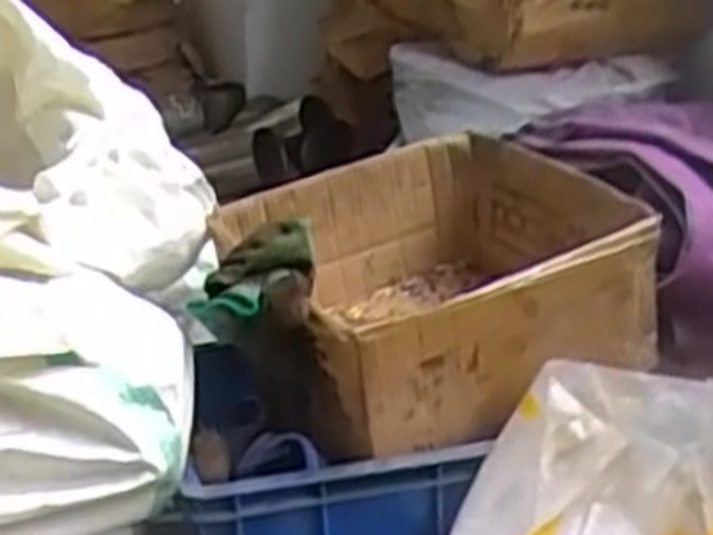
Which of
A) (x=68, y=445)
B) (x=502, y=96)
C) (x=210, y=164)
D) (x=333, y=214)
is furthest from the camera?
(x=210, y=164)

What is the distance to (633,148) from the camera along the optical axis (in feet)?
3.59

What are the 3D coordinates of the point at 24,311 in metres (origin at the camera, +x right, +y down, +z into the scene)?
(-0.236, 0.032, 0.825)

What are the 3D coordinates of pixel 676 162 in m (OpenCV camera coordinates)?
(0.291, -0.096, 1.083)

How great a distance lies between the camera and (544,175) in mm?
1081

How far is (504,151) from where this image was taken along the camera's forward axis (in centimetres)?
113.7

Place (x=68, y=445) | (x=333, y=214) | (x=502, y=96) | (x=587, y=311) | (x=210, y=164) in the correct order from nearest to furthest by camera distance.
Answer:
(x=68, y=445), (x=587, y=311), (x=333, y=214), (x=502, y=96), (x=210, y=164)

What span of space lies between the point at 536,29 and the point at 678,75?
0.21m

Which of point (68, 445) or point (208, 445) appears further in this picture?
point (208, 445)

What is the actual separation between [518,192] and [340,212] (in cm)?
16.7

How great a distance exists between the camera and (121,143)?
3.366 ft

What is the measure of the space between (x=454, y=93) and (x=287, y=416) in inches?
23.63

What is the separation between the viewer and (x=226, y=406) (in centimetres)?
100.1

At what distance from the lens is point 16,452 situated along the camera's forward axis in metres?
0.84

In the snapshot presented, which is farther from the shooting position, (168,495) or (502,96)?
(502,96)

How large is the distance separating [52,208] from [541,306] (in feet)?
1.30

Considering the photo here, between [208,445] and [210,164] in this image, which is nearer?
[208,445]

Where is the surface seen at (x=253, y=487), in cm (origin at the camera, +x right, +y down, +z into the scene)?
(-7.8, 16.6, 89.0)

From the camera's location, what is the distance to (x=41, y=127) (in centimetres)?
109.7

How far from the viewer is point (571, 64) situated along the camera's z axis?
4.644 ft

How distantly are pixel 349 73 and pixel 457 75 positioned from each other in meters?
0.26

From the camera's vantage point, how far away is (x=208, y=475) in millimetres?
924

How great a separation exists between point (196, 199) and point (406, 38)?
0.63 metres
